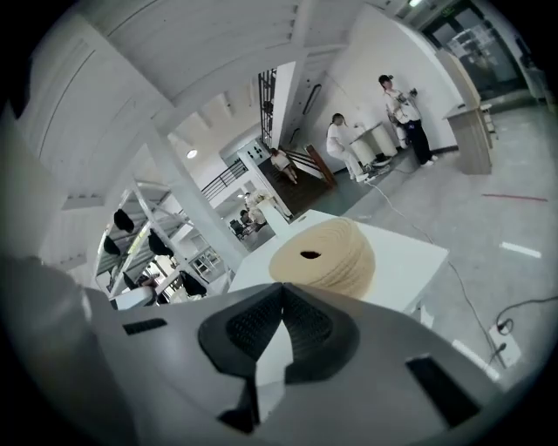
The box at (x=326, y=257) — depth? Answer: Close to 18 cm.
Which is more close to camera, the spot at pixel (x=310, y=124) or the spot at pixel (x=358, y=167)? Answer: The spot at pixel (x=358, y=167) is the nearer one.
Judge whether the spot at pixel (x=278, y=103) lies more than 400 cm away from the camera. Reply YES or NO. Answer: NO
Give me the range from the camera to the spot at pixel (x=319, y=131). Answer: Roughly 363 cm.
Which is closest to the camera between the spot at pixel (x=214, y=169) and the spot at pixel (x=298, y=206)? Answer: The spot at pixel (x=298, y=206) sits closer.
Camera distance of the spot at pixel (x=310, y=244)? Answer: Around 24 cm.
